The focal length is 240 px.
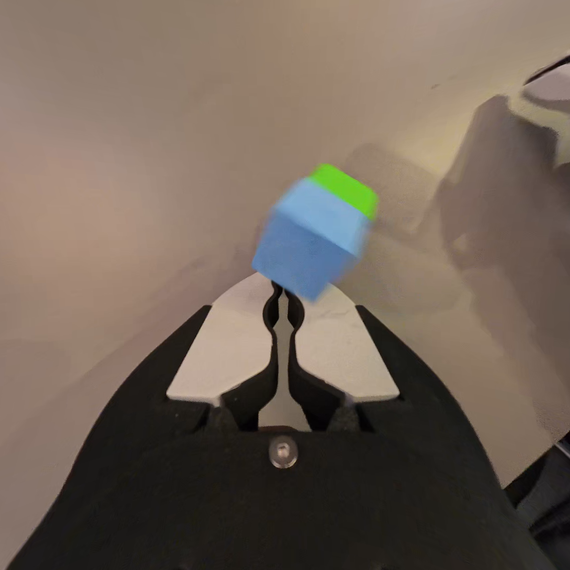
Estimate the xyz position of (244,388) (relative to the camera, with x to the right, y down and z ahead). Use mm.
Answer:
(-11, 28, 66)

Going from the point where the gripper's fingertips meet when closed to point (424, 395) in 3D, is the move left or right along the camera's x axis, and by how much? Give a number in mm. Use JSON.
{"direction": "right", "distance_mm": 37}

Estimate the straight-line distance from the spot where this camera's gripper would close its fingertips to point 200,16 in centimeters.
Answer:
15.9

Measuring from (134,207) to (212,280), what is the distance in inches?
2.54

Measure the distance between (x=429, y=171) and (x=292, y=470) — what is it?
201mm

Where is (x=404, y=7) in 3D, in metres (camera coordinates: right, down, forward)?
(0.079, -0.185, 0.159)

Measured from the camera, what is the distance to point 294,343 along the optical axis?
0.078 m

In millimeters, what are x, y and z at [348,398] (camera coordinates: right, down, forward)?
(17, 30, 63)

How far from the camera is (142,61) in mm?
141

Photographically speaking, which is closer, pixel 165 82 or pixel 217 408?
pixel 217 408

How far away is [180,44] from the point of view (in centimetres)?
14.3

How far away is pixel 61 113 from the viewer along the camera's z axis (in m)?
0.138

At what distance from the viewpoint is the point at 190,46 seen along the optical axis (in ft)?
0.473

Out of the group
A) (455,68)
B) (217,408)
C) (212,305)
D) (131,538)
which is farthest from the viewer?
(455,68)

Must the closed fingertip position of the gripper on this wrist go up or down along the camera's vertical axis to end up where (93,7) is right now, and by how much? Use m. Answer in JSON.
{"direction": "up", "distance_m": 0.146}

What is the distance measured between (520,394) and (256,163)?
0.921 feet

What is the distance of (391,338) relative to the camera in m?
0.080

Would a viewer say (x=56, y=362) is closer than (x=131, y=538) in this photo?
No

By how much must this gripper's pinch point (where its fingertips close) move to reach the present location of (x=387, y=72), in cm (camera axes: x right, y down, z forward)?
(7.0, -13.4, 1.9)

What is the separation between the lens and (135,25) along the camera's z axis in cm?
13.9

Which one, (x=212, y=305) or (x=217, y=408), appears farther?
(x=212, y=305)

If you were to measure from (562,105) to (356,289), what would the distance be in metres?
0.169

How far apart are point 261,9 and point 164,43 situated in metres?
0.063

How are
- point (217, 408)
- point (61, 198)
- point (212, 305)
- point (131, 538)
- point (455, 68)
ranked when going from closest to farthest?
point (131, 538) → point (217, 408) → point (212, 305) → point (61, 198) → point (455, 68)

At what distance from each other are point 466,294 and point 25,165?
30.5 cm

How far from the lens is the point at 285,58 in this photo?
15.2cm

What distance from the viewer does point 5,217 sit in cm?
13.9
